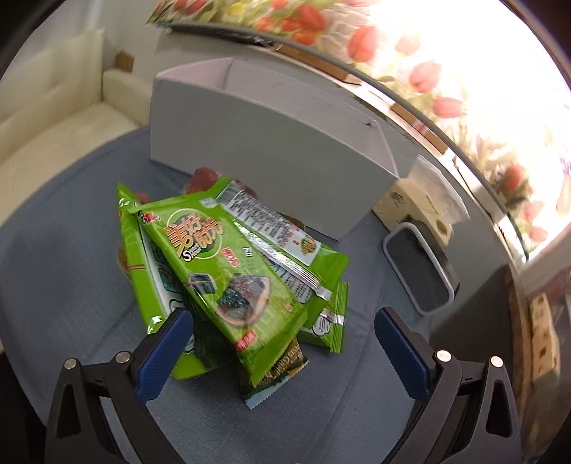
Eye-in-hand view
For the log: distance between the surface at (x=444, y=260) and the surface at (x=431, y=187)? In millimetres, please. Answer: 116 millimetres
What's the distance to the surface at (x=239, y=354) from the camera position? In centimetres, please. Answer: 11.7 centimetres
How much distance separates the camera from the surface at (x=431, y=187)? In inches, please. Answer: 11.0 inches
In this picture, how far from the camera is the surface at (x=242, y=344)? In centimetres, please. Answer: 11.8 centimetres
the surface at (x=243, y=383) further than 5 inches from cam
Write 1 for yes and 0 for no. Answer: 1
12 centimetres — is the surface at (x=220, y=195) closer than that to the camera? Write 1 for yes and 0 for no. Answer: 0
